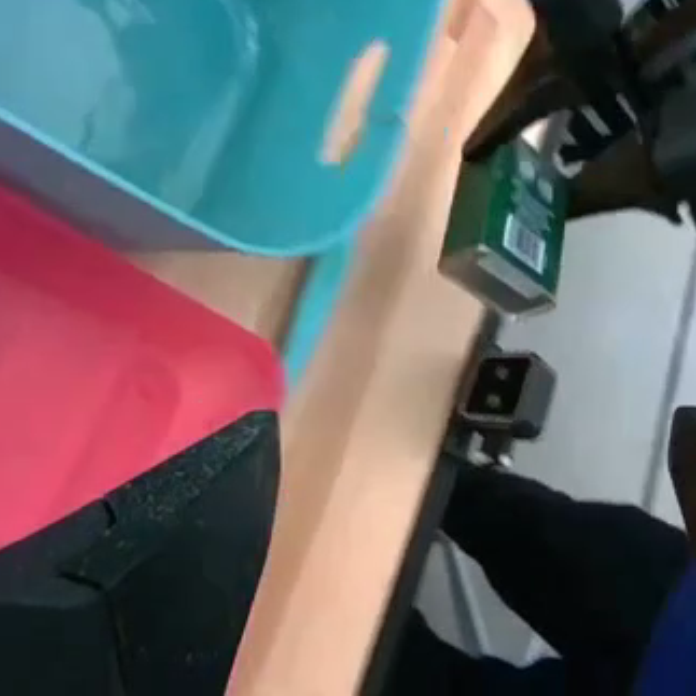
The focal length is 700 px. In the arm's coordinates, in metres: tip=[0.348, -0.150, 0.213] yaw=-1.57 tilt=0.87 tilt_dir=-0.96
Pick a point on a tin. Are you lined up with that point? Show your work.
Tin: pixel (507, 233)
Spot straight below the gripper: (45, 407)
Gap right in the image ≈ 0.166 m
Gap up in the image ≈ 0.078 m
Image right, in the arm's axes = (cos(yaw), sin(yaw)) = (cos(-1.57), sin(-1.57)) = (0.001, -1.000)
Image up, in the arm's axes = (-sin(yaw), cos(yaw)) = (1.000, 0.001)
Move = gap right * image right + gap up * image up = 0.166 * (0.001, -1.000) + 0.078 * (1.000, 0.001) = (0.078, -0.166) m
Target = tip + move = (0.348, -0.150) + (0.078, -0.166) = (0.426, -0.316) m
Length of the move = sqrt(0.078^2 + (-0.166)^2) = 0.183 m
Lined up (within 0.02 m)? 0.183 >= 0.02, so no
